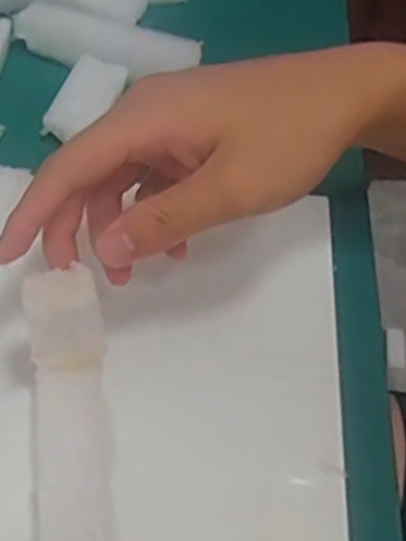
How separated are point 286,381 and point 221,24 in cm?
37.3

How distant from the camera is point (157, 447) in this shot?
0.35m

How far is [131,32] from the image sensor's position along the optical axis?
466mm

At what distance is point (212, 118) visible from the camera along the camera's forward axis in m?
0.30

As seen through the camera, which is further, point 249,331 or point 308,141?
point 249,331

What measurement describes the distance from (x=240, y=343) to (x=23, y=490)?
0.11m

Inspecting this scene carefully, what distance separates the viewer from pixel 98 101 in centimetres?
44.8

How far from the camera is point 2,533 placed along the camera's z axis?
0.33m

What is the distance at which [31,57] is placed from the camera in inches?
18.76

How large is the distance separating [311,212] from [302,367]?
87mm

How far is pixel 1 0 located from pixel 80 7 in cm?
5.7

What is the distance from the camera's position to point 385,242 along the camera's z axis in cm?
129.3

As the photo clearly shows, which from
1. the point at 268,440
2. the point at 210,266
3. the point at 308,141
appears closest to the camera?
the point at 308,141

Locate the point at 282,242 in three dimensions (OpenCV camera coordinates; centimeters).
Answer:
(3.9, -1.4, 41.2)

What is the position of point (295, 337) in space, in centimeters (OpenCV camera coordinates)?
(4.3, 3.1, 38.8)

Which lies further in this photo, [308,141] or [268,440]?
[268,440]

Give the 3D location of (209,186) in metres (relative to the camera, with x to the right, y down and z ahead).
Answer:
(0.002, -0.032, 0.306)

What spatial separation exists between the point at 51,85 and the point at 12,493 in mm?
242

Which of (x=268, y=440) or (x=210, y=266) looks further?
(x=210, y=266)

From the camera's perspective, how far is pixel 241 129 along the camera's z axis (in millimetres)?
303

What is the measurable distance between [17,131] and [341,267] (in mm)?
192

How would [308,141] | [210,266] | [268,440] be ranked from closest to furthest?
1. [308,141]
2. [268,440]
3. [210,266]

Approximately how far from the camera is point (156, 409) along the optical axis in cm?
36.4
